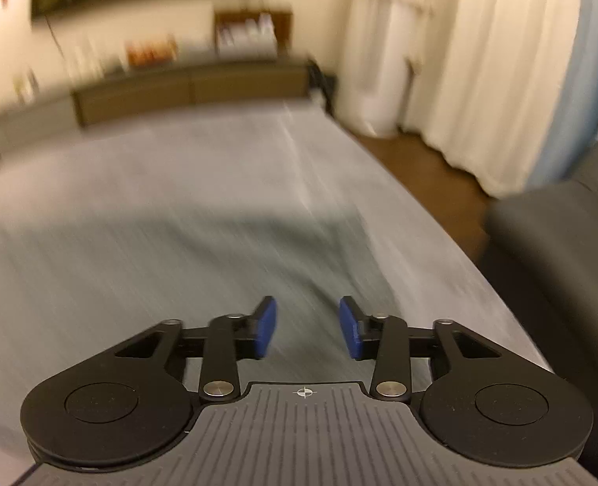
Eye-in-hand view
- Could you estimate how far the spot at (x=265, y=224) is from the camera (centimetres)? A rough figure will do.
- 29 cm from the camera.
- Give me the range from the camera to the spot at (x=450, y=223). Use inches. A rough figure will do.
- The camera is 43 in from the spot at (x=450, y=223).
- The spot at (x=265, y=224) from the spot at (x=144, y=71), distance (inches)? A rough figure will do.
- Somewhere around 49 in.
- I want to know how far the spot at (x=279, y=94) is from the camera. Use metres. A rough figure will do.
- The spot at (x=279, y=94) sits about 1.32 m away.
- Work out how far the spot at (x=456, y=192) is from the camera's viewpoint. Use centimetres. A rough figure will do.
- I'd estimate 126 cm.
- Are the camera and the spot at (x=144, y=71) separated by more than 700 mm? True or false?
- True
